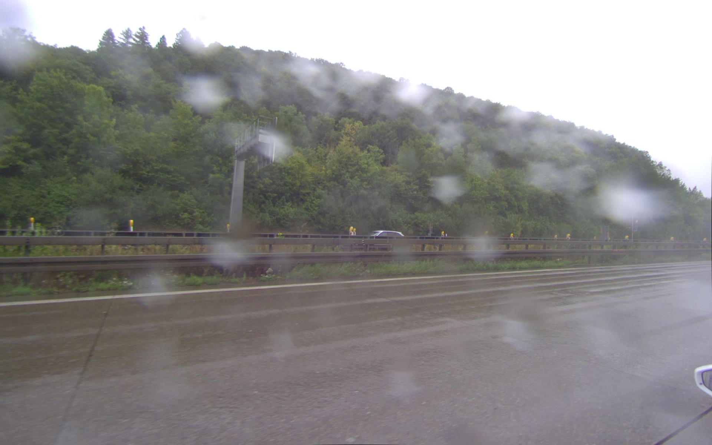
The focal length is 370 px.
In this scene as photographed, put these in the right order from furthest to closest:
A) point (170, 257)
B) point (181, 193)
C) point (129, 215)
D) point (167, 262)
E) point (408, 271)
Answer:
1. point (181, 193)
2. point (129, 215)
3. point (408, 271)
4. point (170, 257)
5. point (167, 262)

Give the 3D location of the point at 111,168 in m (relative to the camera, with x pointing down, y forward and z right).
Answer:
(-4.69, 31.62, -21.39)

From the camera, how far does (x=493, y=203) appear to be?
53966 mm

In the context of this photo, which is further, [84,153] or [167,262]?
[84,153]

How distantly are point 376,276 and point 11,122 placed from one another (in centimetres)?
3229

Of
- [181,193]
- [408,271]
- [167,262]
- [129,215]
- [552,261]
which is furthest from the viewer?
[181,193]

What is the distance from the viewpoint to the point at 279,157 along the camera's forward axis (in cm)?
3939

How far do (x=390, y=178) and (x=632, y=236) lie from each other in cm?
2627

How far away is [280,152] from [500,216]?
105 feet

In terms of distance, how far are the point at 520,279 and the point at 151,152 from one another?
35261mm

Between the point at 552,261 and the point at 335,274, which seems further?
the point at 552,261

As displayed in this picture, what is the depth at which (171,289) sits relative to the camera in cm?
860

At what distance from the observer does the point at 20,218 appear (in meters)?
26.1

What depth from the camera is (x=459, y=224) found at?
47.4 m

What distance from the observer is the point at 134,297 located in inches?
325

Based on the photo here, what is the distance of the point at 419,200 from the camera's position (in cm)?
4979

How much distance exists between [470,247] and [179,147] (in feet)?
97.2

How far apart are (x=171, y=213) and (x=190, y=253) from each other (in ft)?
80.2

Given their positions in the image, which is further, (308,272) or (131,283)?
(308,272)

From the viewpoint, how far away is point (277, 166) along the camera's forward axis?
125 ft

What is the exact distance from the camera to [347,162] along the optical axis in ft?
138

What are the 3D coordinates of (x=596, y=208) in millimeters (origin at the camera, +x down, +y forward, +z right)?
(-3134, 71034, 46187)

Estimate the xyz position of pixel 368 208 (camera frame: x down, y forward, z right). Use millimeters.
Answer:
(-1894, 42204, 1154)
